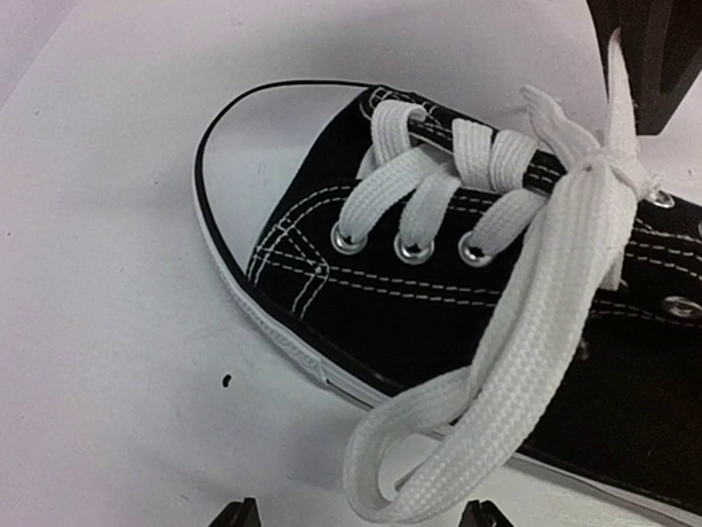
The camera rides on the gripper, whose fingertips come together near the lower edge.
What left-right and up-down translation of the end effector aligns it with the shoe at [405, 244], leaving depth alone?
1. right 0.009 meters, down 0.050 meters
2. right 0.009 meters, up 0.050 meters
2. right 0.009 meters, up 0.050 meters
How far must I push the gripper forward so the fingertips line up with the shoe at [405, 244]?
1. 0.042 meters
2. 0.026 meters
1. 0.042 meters
